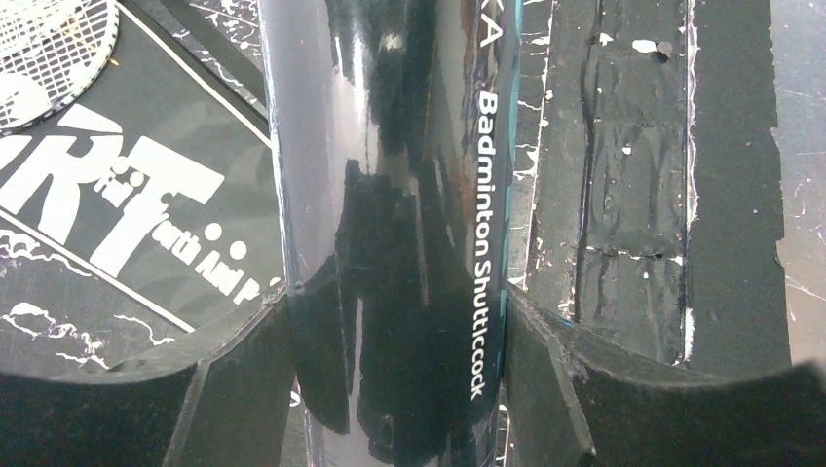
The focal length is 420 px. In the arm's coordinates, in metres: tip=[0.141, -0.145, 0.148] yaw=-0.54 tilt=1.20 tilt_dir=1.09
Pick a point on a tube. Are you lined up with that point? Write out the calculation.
Tube: pixel (391, 72)
Where the gripper would land if lowered straight down: (398, 287)
Error right in the picture ≈ 0.009 m
Error up in the picture ≈ 0.029 m
Picture right, in the arm's axes = (cos(yaw), sin(yaw)) = (cos(-0.54), sin(-0.54)) = (0.858, -0.514)
Picture up, in the arm's axes = (-sin(yaw), cos(yaw)) = (0.514, 0.858)
Move = error right · picture right + error up · picture up = 0.009 · (0.858, -0.514) + 0.029 · (0.514, 0.858) = (0.023, 0.020) m
New position = tip + move = (0.141, -0.145) + (0.023, 0.020) = (0.164, -0.125) m
Length of the move = √(0.023² + 0.020²) = 0.030 m
Lined up (within 0.02 m)? 0.030 ≥ 0.02, so no
